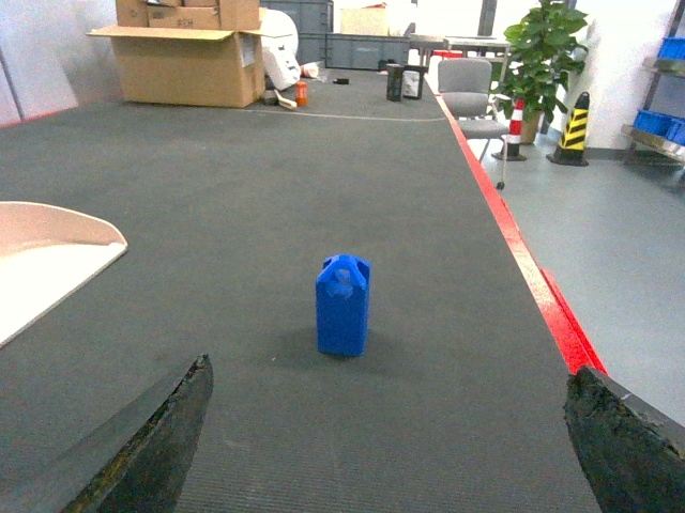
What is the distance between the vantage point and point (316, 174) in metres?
0.91

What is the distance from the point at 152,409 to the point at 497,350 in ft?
1.31

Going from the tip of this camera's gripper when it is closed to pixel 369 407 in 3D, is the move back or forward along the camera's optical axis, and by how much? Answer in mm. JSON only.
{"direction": "forward", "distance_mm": 259}

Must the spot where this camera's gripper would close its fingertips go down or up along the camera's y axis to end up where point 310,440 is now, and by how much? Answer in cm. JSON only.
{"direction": "down", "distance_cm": 11.3}

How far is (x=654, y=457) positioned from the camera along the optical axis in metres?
0.07

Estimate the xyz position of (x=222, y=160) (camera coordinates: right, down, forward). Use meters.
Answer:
(-0.290, -0.238, 0.979)

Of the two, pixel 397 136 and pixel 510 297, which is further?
pixel 397 136

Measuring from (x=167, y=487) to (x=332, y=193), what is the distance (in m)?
0.76

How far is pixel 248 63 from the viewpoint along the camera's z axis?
1560 mm

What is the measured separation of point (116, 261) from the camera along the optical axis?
22.39 inches

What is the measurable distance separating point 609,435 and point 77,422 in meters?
0.38

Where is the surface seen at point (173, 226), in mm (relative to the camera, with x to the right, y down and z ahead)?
(-274, -61, 672)

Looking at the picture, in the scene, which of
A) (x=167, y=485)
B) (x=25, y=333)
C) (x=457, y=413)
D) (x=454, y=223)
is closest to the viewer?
(x=167, y=485)

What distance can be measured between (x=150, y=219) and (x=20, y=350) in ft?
1.06

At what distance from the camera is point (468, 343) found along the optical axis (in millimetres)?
437

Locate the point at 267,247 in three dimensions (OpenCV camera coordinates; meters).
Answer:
(-0.118, -0.025, 0.617)

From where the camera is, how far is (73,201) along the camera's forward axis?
0.75m

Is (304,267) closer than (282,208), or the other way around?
(304,267)

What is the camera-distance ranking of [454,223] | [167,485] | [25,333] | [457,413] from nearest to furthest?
[167,485] < [457,413] < [25,333] < [454,223]

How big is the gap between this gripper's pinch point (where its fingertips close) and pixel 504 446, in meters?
0.28

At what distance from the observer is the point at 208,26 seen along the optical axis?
55.92 inches

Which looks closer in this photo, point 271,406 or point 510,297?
point 271,406

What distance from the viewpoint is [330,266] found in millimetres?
381

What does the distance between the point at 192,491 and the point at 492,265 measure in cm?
45.1

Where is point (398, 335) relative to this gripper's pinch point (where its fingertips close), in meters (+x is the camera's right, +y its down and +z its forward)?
(0.042, 0.050, 0.344)

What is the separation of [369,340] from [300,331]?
0.07 meters

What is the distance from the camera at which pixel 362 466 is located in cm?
31.3
